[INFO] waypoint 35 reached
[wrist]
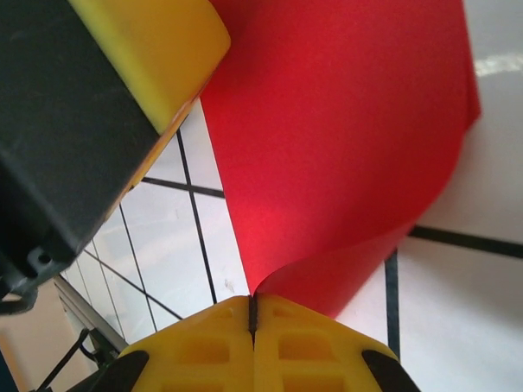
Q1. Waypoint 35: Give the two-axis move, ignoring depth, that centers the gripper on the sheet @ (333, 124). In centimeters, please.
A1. Correction is 2.3 centimetres to the right and 4.5 centimetres up.

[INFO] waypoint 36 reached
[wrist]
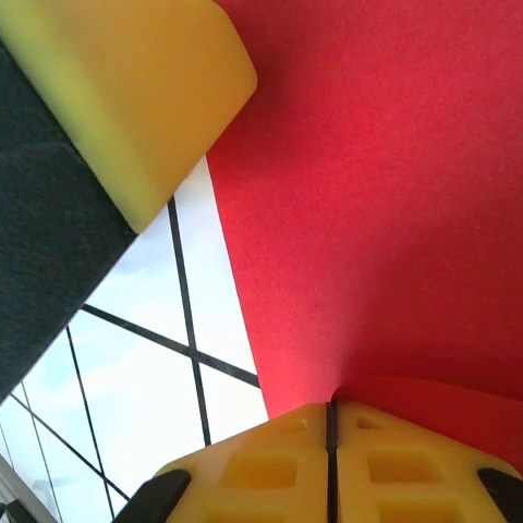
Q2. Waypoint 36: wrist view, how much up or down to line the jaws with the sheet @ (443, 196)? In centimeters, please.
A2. I'd say 5.1 centimetres up.

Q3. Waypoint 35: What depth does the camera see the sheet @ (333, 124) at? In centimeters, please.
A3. It's 9.7 centimetres away.

